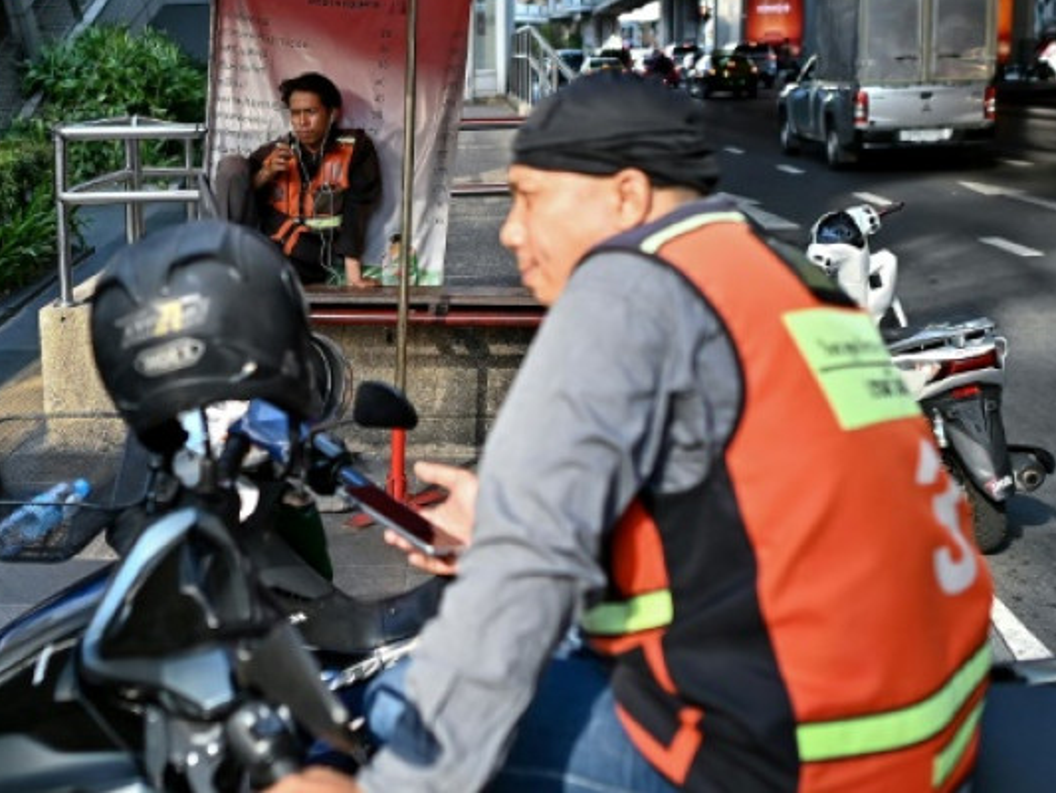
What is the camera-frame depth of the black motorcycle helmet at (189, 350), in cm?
192.2
